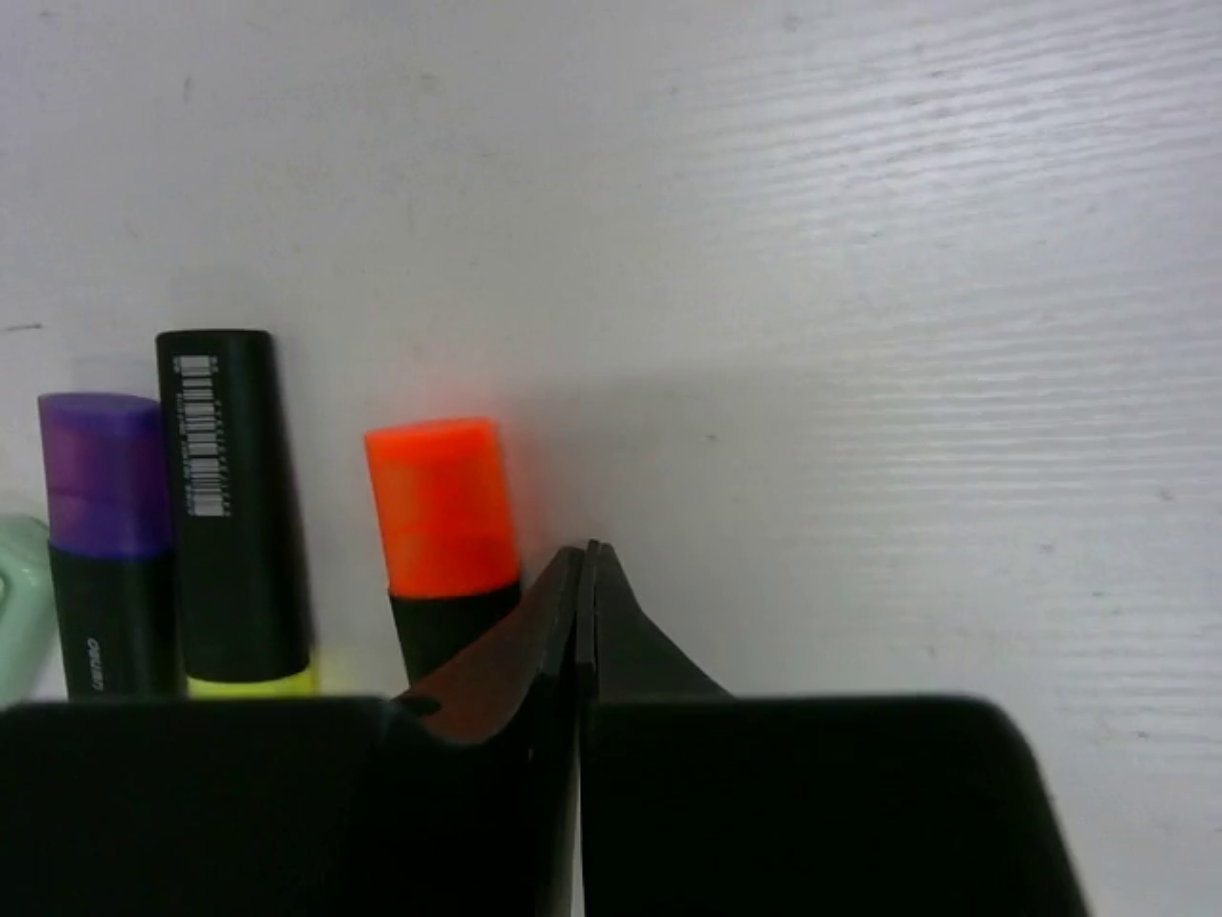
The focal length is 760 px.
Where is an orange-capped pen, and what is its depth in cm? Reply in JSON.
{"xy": [434, 472], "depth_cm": 13.9}
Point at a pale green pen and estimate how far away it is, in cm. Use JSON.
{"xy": [27, 600], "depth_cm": 16.5}
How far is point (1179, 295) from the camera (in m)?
0.126
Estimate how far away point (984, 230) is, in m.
0.129
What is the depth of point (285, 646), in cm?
15.7
